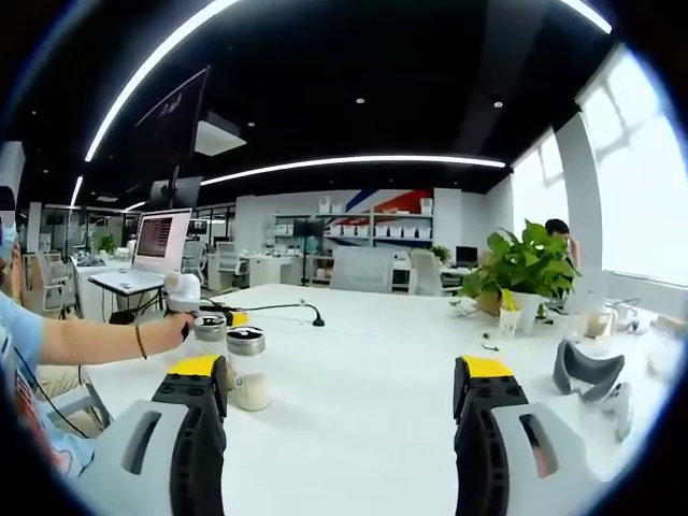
Prompt: Is point (x=458, y=145) nearer to the camera than point (x=299, y=258), or the other way round?
Response: point (x=458, y=145)

Prompt: Estimate the extra distance from the camera to point (x=457, y=232) compared with point (x=381, y=307). Roughly is fine.
Response: ~3.7 m

Prompt: Which is at less depth: point (x=290, y=160) or point (x=404, y=215)?
Response: point (x=290, y=160)

Prompt: Checking: how far is point (x=401, y=228) from my camera right now? Roughly is fine.
Response: ~5.1 m

Prompt: Work out how far point (x=404, y=215) is from point (x=457, y=232). Roughly is fine.
Response: ~1.3 m

